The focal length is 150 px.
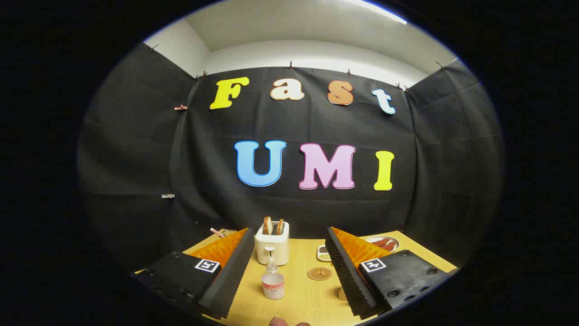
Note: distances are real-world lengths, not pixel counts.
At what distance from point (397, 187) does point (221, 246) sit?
3.728 feet

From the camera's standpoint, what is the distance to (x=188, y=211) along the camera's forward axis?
782mm

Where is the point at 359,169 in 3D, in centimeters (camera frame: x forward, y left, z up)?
(87.8, -41.2, -0.2)

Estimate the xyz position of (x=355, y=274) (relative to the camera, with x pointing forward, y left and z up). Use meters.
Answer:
(0.060, -0.036, -0.071)

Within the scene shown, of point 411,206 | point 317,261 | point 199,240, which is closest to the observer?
point 317,261

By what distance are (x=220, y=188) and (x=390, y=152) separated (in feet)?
3.86

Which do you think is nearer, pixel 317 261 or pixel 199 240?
pixel 317 261

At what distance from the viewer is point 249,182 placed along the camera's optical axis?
833 millimetres

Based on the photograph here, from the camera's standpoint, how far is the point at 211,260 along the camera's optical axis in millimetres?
72

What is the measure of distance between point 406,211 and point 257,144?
1.23m

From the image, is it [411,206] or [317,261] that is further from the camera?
[411,206]

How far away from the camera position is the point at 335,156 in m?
0.87

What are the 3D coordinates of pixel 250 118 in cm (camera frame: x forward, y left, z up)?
(86.6, 27.9, 36.4)

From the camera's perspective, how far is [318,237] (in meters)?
0.83

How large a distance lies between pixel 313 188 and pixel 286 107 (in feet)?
1.99

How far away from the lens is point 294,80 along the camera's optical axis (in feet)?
3.00

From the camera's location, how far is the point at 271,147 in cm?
85.6

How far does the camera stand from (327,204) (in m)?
0.85

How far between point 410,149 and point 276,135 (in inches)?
41.19

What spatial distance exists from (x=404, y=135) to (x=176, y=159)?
5.693ft

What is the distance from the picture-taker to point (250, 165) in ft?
2.76

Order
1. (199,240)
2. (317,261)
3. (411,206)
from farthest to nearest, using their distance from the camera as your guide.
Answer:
(411,206) → (199,240) → (317,261)

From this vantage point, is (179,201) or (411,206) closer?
(179,201)
